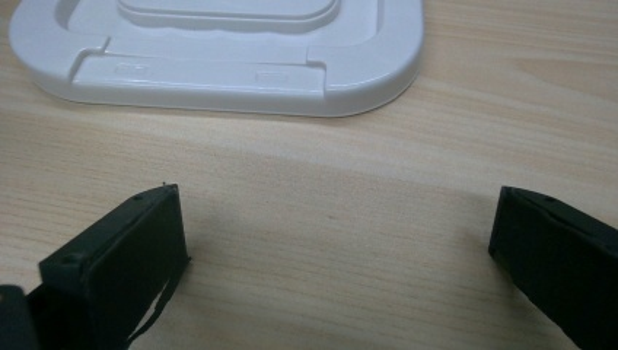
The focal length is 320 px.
far object the spot at [405, 21] vs the spot at [279, 289] ... the spot at [405, 21]
sensor-to-spot at [502, 121] distance ... 120 mm
depth reading for the spot at [57, 47] ... 120 mm
the spot at [317, 191] depth value ... 107 mm
the spot at [602, 172] camera range ... 110 mm
range to the spot at [395, 197] ... 106 mm
the spot at [317, 191] → the spot at [405, 21] length ... 80 mm
